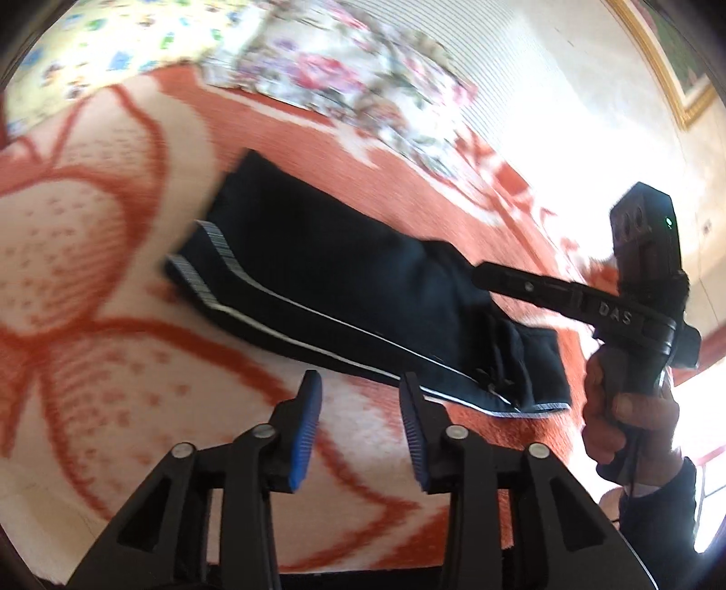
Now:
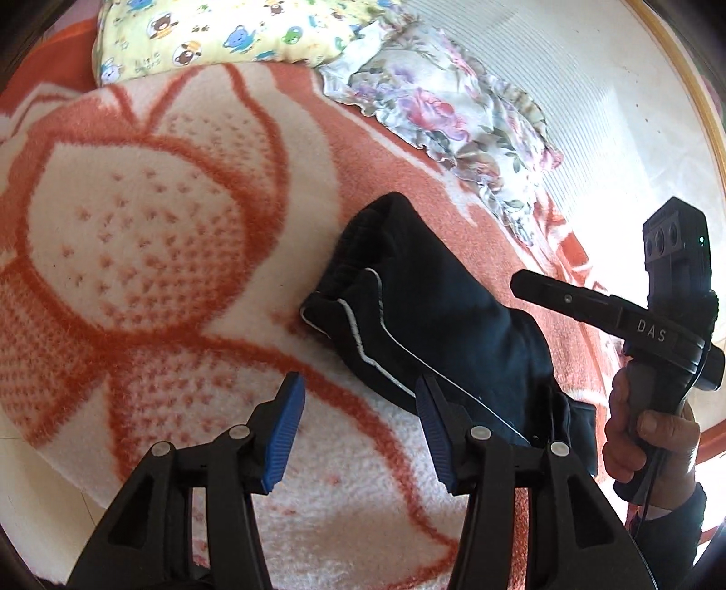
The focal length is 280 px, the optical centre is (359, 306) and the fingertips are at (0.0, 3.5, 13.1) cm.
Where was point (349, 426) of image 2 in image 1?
[232, 382]
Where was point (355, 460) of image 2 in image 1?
[246, 417]
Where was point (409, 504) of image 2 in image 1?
[328, 462]
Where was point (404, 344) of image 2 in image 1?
[273, 289]
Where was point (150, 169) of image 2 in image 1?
[53, 198]
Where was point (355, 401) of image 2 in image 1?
[235, 356]
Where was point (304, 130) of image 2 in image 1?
[184, 122]
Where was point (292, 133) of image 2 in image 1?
[173, 128]
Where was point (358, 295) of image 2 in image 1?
[190, 246]
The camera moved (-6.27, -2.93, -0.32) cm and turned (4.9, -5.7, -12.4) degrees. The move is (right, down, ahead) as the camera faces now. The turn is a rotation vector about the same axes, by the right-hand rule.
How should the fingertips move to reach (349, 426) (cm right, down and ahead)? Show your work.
In image 1: (232, 382)
Lens distortion: too large to triangulate
Depth: about 15.5 cm
Right of the camera: about -0.6 cm
Down from the camera: about 7.1 cm
Offset = (right, down, depth) - fingertips = (-0.6, 7.1, 15.5) - (0.0, 3.5, 13.1) = (-0.6, 3.6, 2.4) cm
Between the fingers? no
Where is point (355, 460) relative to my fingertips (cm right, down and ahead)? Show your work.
In image 1: (246, 417)
Lens distortion: too large to triangulate
Depth: about 15.0 cm
Right of the camera: about -0.2 cm
Down from the camera: about 9.2 cm
Offset = (right, down, depth) - fingertips = (-0.2, 9.2, 15.0) - (0.0, 3.5, 13.1) = (-0.2, 5.7, 1.9) cm
Between the fingers? no
